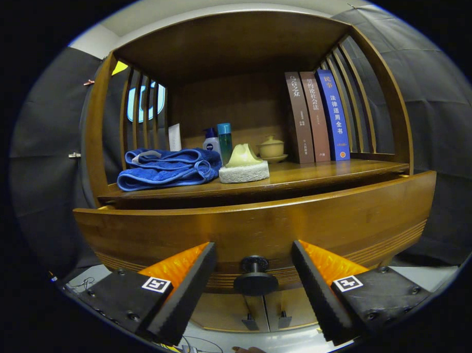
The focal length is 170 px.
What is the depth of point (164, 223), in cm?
13.5
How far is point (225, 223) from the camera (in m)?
0.136
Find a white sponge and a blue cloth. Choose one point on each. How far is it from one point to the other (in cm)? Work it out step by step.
White sponge: at (252, 173), depth ~ 22.6 cm
Blue cloth: at (165, 169), depth ~ 24.9 cm
Gap in the image plane ~ 14.3 cm
Depth gap = 24.9 - 22.6 = 2.3 cm
Distance = sqrt(gap in the image plane**2 + depth gap**2) = sqrt(14.3**2 + 2.3**2) = 14.5 cm
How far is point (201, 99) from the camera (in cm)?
50.6
